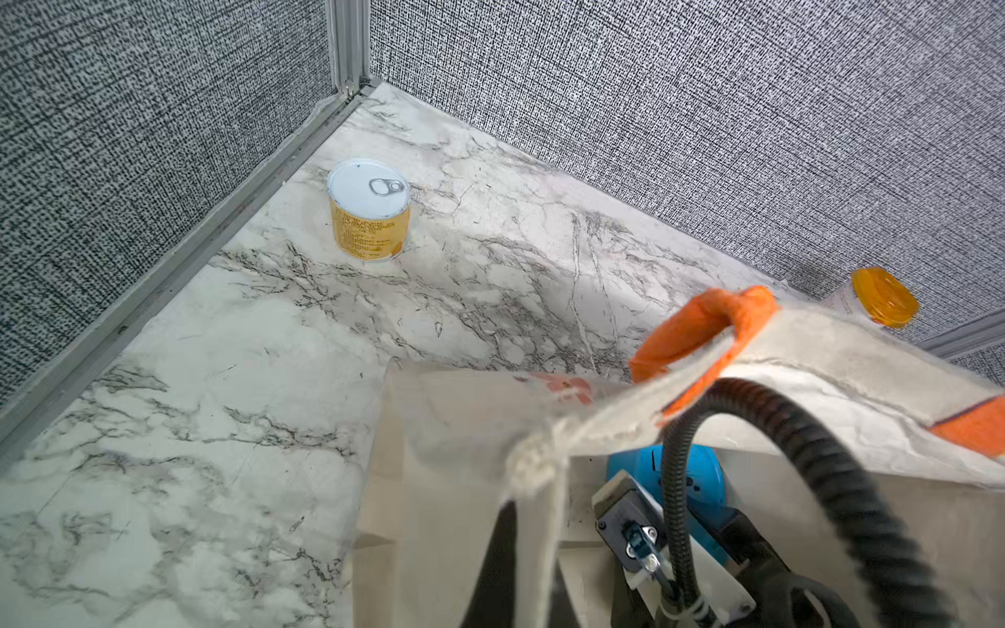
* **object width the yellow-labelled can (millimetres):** 70
